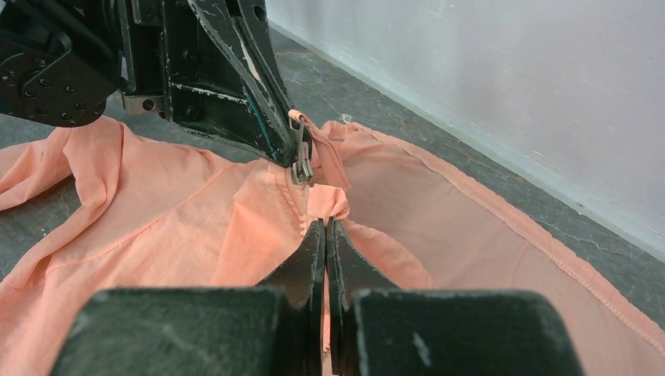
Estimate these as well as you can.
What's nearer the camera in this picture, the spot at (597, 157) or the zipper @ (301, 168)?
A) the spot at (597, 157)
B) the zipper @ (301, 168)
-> B
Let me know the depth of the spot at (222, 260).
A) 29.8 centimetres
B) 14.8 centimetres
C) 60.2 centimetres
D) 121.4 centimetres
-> A
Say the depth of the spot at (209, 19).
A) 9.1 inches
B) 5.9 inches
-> B
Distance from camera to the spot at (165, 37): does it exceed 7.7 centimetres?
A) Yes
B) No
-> A
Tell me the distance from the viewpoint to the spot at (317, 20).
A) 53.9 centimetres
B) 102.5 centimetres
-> A
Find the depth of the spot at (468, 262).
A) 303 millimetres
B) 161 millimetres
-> A
